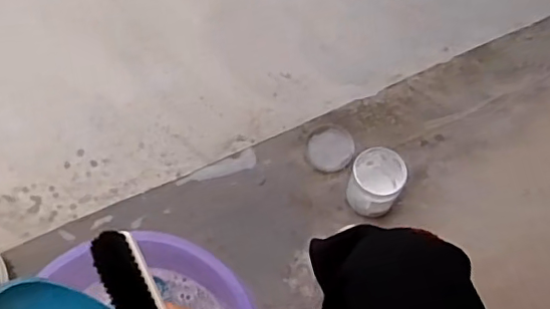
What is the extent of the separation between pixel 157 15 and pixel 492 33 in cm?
92.1

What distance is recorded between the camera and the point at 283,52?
150.3 cm

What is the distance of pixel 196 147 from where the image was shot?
1391 millimetres

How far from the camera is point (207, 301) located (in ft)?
2.756

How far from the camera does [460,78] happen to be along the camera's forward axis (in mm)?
1077

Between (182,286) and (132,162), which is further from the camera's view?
(132,162)

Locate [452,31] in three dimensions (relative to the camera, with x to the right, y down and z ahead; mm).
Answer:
(490, -340, 1559)

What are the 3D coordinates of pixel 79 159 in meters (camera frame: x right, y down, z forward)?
(-0.476, 0.011, 1.372)

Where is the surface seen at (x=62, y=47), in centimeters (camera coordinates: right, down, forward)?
(-57.1, -28.8, 151.6)

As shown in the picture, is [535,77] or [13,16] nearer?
[535,77]

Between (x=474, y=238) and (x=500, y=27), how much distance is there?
83.9cm

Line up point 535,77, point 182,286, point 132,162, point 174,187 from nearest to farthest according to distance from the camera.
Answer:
point 182,286
point 174,187
point 535,77
point 132,162

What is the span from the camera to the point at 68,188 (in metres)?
1.338

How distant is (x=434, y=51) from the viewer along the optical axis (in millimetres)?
1531

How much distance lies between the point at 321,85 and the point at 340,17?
7.78 inches

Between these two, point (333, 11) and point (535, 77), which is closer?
point (535, 77)

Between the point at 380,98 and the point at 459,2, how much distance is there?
716 mm

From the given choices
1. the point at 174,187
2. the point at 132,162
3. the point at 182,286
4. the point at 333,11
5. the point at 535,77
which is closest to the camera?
the point at 182,286

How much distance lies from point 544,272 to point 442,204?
0.189m

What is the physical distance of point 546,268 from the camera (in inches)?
35.59

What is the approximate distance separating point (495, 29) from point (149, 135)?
3.214 feet

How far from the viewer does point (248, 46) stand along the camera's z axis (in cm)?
152.0

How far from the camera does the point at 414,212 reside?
3.129 ft
